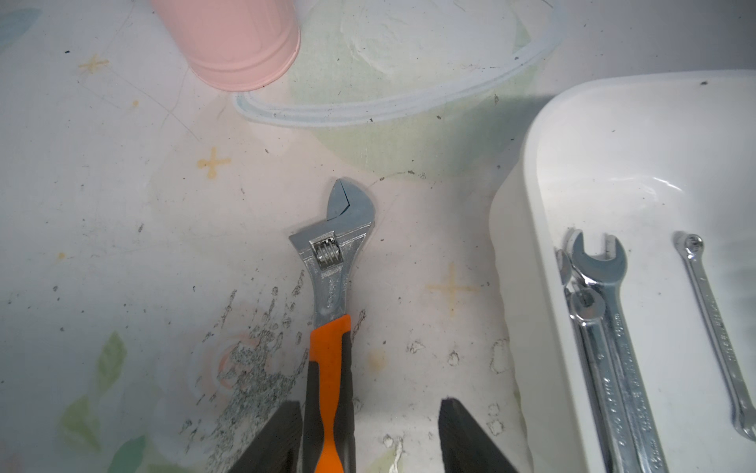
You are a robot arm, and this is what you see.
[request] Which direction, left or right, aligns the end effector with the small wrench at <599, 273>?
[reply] right
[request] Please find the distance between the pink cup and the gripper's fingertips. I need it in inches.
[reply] 8.4 inches
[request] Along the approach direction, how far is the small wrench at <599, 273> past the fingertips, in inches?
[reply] 3.2 inches
